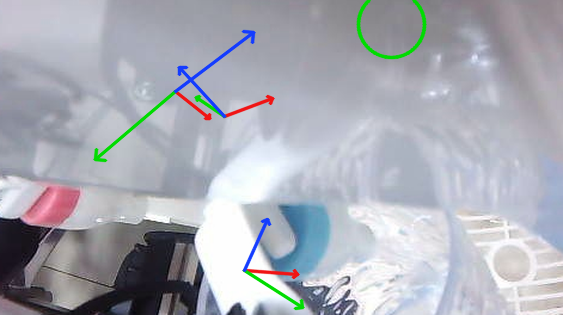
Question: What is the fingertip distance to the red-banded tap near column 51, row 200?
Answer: 11.6 centimetres

